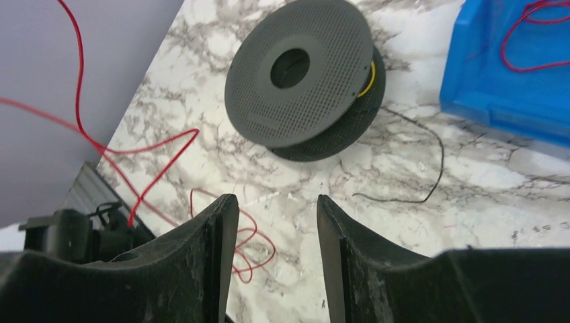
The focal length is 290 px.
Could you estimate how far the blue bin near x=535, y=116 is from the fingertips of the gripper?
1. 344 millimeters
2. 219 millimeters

2

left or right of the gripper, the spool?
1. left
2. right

2

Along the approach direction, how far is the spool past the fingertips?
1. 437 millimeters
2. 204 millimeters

2

